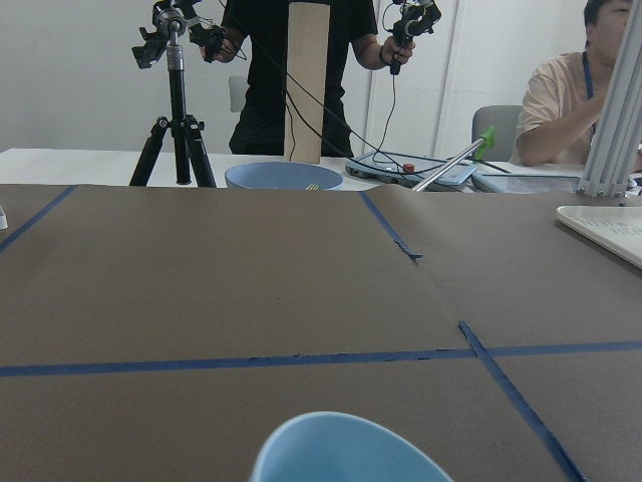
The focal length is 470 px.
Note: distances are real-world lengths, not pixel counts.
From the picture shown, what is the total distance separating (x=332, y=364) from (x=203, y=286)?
147 millimetres

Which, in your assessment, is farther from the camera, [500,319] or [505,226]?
[505,226]

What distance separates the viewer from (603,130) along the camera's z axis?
2.309 feet

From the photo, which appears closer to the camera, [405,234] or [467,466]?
[467,466]

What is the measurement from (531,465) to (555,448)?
23mm

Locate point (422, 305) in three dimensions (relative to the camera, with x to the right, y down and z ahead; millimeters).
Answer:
(87, 53, 400)

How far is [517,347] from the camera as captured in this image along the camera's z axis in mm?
350

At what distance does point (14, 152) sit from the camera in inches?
46.94

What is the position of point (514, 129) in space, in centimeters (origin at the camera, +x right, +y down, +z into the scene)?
(74.6, -44.4, 180.8)

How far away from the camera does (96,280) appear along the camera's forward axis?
402mm

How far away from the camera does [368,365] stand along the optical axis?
320 mm

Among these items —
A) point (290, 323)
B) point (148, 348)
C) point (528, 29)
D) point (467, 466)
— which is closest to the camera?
point (467, 466)

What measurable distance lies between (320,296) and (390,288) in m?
0.067

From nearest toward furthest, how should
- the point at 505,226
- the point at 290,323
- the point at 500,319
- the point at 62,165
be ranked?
1. the point at 290,323
2. the point at 500,319
3. the point at 505,226
4. the point at 62,165

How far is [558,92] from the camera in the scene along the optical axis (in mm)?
1442

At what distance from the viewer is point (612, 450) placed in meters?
0.262

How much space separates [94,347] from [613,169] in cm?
75.2

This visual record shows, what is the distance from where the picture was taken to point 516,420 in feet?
0.918

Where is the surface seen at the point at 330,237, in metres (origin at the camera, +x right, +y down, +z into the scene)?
(0.010, -0.007, 0.526)

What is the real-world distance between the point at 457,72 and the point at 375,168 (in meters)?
1.718

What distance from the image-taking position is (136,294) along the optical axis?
0.385 metres

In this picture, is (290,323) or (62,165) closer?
(290,323)

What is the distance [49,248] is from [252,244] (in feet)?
0.641
